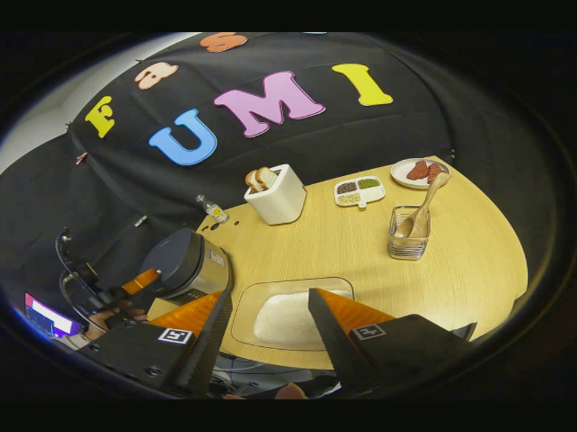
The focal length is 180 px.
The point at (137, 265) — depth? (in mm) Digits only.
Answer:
991
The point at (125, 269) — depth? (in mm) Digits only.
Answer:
941
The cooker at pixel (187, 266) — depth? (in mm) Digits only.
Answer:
346
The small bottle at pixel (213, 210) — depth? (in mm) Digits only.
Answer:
746
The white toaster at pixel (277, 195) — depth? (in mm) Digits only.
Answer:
508
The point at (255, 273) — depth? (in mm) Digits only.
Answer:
484
